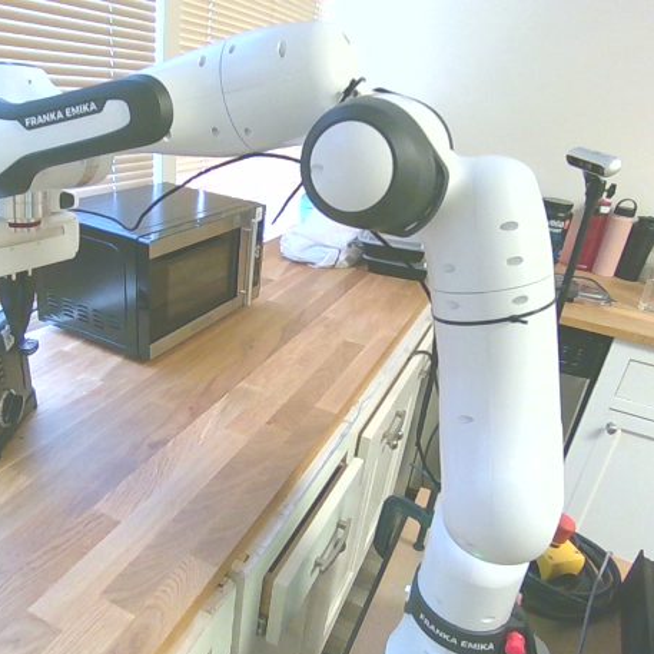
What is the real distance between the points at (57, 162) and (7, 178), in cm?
5.9
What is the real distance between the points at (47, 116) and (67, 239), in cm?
30.7
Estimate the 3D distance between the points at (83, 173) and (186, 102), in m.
0.20
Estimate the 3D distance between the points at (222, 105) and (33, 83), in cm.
28.2
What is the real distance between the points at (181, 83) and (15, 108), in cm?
16.9
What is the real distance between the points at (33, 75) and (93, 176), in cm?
12.9
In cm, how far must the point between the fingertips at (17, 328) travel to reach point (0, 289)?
6.6
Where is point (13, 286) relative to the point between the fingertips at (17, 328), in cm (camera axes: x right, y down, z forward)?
1.6, -5.5, -4.5
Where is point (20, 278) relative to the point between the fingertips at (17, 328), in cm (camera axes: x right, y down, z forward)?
2.3, -6.8, -3.9
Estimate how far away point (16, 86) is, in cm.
65.1
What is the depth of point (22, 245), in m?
0.75
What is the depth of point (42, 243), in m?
0.78
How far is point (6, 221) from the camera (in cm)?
71.8
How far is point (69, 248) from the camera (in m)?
0.83
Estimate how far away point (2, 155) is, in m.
0.56
